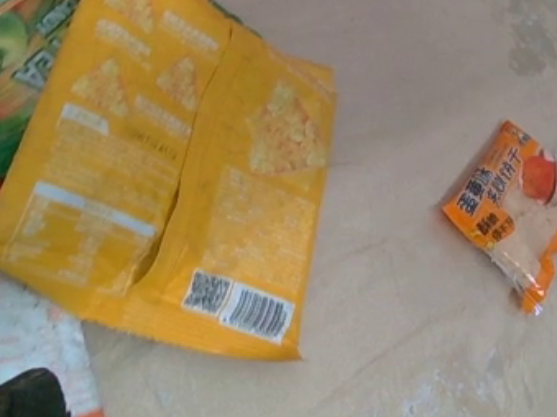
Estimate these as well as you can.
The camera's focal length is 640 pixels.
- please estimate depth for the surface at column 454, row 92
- Around 37.4 centimetres.
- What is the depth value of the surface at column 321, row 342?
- Estimated at 28.3 centimetres.
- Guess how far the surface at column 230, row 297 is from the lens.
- Approximately 25.7 centimetres.
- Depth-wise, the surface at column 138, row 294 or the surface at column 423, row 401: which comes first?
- The surface at column 138, row 294, I think.
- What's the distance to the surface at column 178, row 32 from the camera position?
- 24.9 centimetres from the camera.
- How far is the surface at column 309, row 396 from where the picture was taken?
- Close to 27.3 centimetres.
